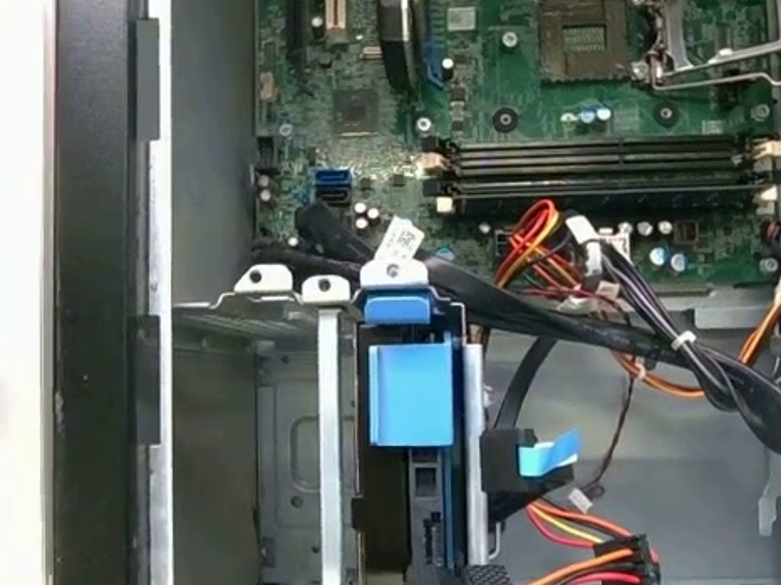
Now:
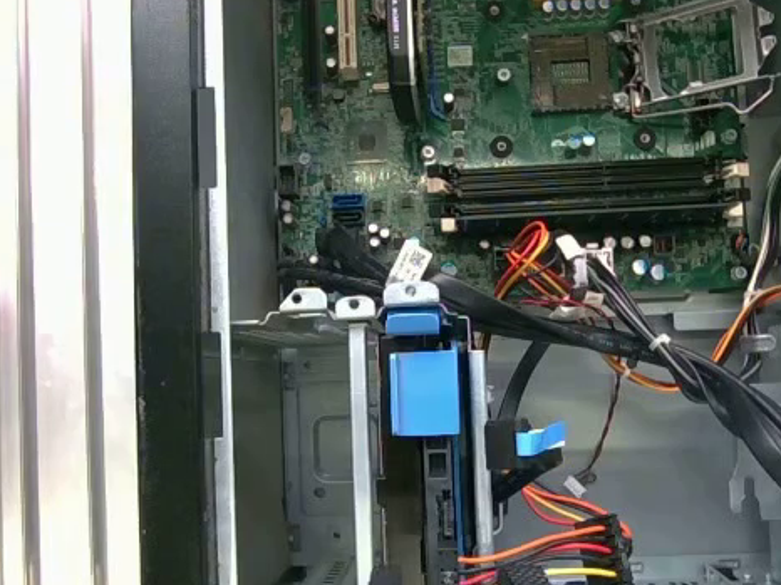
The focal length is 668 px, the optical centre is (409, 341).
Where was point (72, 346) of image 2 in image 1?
[27, 334]
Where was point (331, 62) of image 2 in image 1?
[317, 22]
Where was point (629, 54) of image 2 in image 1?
[650, 19]
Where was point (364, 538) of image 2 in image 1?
[332, 566]
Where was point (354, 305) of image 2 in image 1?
[324, 287]
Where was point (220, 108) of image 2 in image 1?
[165, 46]
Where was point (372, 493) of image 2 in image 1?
[344, 513]
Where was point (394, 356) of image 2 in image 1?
[375, 348]
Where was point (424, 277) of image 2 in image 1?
[414, 259]
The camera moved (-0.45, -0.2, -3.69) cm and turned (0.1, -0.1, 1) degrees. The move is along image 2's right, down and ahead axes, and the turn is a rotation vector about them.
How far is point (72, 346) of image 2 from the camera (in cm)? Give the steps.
Match in image 1: (27, 334)
Lens distortion: small
Corrected for the turn = (27, 334) rotated by (-0.1, 0.1, -1) degrees = (28, 342)
Parallax in x = 28 - 72 = -44 px
Pixels from centre = 28 - 409 = -381 px
Depth = (focal length * move right - pixels from centre * move ahead) / parallax = (668 * (-0.45) - (-381) * (-3.69)) / (-44) = (-300.6 - 1405.89) / (-44) = -1706.49 / (-44) = 38.8 cm
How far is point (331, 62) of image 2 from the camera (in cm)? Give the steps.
Match in image 1: (317, 22)
Lens distortion: small
Corrected for the turn = (317, 22) rotated by (-0.1, 0.1, -1) degrees = (313, 25)
Parallax in y = 25 - 62 = -37 px
Pixels from centre = 25 - 341 = -316 px
Depth = (focal length * move down - pixels from centre * move ahead) / parallax = (668 * (-0.2) - (-316) * (-3.69)) / (-37) = (-133.6 - 1166.04) / (-37) = -1299.64 / (-37) = 35.1 cm
